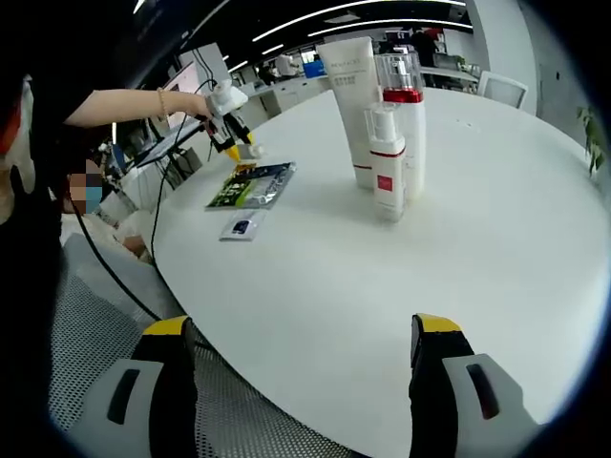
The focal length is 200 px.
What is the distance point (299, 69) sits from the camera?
368.4cm

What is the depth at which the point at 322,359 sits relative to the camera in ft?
0.440

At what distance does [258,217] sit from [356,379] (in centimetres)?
23.5

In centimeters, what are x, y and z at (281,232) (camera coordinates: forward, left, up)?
(24.8, 2.5, -0.3)

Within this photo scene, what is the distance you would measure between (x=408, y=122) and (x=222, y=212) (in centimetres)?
30.3

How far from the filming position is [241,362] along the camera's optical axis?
147mm

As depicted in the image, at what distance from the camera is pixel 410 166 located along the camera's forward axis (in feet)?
0.595

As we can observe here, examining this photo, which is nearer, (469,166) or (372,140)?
(372,140)

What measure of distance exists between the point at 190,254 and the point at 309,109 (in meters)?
0.683

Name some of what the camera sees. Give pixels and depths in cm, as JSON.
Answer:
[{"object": "tall white tube", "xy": [351, 106], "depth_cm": 18.4}, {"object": "red collar", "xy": [405, 96], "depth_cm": 13.4}, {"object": "smaller white pump bottle", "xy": [383, 162], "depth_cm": 15.8}]

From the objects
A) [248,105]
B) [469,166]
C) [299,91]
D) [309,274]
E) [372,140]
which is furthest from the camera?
[248,105]

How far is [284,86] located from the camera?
2.367 meters

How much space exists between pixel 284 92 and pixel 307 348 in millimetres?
3126

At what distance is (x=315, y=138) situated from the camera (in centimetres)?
43.1

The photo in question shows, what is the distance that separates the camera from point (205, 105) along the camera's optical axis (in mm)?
359

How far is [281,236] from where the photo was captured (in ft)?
0.800

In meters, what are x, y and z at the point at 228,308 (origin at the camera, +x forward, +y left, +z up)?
(0.193, 0.077, -0.084)

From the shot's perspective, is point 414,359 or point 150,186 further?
point 150,186
